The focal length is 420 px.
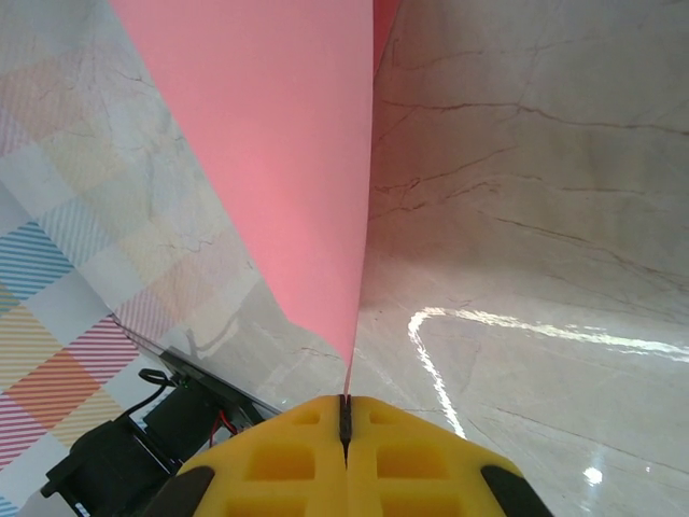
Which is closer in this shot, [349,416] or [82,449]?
[349,416]

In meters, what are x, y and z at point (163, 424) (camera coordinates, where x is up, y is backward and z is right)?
(-0.158, -0.402, -0.169)

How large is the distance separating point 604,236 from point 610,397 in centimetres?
4.6

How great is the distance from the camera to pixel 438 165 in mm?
88

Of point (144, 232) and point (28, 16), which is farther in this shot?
point (144, 232)

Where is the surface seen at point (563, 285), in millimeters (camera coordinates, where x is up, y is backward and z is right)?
(-5, -87, 46)

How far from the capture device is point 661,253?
0.070 m

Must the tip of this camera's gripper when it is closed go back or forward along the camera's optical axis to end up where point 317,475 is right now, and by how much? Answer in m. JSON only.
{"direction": "back", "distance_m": 0.032}

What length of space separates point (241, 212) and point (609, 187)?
11.1cm

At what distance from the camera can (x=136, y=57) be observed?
5.42 inches

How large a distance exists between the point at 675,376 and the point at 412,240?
0.061 m

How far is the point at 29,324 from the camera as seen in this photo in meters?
0.582

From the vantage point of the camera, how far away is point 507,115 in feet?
0.238

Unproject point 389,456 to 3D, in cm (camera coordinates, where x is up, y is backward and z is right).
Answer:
(-3.3, -7.1, 0.8)

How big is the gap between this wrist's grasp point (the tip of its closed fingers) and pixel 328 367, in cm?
10.7

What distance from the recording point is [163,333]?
440 millimetres

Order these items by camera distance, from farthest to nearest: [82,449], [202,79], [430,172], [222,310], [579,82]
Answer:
[82,449] → [222,310] → [202,79] → [430,172] → [579,82]

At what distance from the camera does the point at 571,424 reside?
11.3 centimetres

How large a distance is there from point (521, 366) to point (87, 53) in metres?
0.185

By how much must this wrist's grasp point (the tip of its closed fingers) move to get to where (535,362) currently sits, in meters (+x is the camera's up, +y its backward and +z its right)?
(0.009, -0.013, 0.048)

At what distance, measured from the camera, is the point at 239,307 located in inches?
8.96

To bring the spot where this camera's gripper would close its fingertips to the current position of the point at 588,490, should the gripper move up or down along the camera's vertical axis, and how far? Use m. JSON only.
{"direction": "down", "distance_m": 0.034}

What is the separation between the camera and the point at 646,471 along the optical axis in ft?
0.344

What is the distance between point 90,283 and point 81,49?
1.611 ft

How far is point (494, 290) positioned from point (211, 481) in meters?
0.073

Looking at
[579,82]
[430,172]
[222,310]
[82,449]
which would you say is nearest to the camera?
[579,82]

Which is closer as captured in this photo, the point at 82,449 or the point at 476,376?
the point at 476,376
